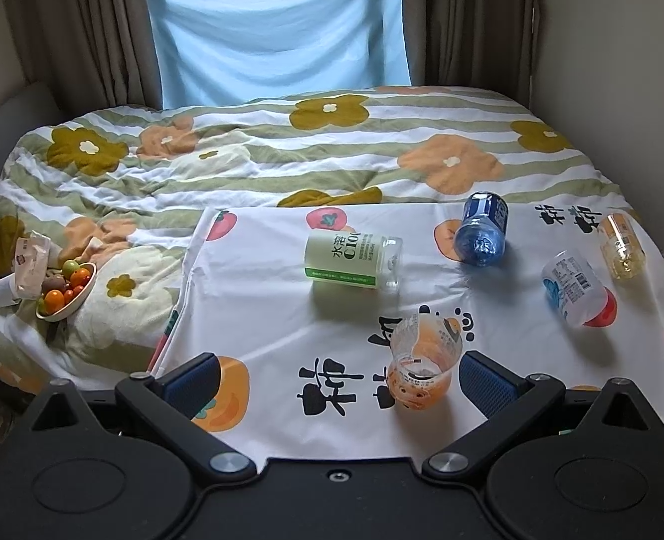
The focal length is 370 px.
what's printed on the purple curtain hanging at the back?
the curtain is light blue, and looks plain
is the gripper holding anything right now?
no, its jaws are open and empty
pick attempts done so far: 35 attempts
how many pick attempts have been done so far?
35 pick attempts have been done so far.
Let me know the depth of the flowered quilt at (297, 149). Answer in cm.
104.1
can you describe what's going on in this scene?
a gripper is reaching over a white sheet printed with fruit and black characters, spread on a bed with striped, flowery bedding. several plastic cups or bottles are scattered on the sheet, and a small bowl of fruit sits off to the left. there are curtains along the back.
